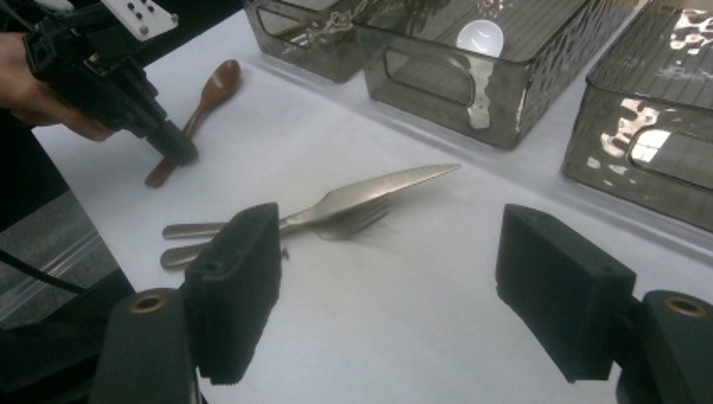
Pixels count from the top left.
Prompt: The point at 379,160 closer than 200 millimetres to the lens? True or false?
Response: False

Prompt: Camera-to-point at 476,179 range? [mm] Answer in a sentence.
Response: From the viewpoint of this photo, the point at 476,179 is 272 millimetres away.

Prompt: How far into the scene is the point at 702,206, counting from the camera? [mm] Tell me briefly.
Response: The camera depth at the point at 702,206 is 203 millimetres.

